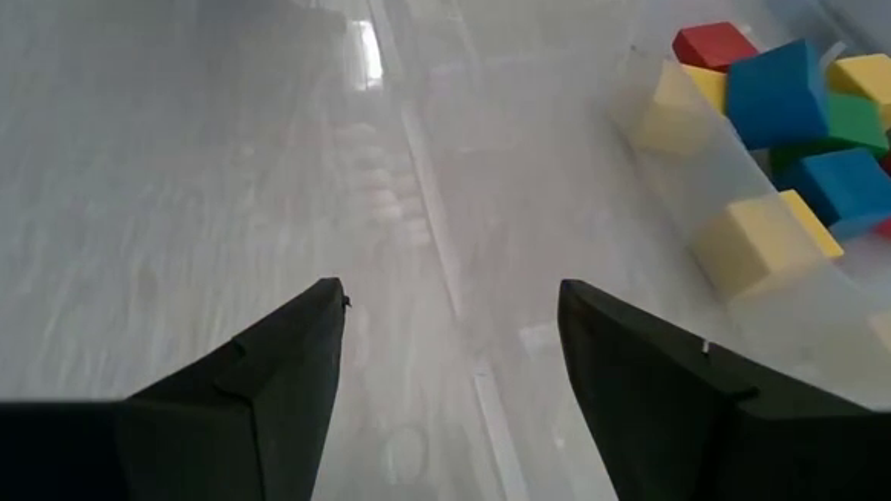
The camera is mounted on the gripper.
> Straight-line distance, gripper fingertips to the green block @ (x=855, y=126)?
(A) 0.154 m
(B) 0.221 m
B
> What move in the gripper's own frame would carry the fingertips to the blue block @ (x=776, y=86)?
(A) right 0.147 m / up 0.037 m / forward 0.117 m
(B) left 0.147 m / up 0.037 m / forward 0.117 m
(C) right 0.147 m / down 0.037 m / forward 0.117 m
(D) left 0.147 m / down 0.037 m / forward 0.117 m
A
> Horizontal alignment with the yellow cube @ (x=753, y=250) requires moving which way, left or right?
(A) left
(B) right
B
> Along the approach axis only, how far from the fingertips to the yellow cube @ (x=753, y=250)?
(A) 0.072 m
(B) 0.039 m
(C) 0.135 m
A
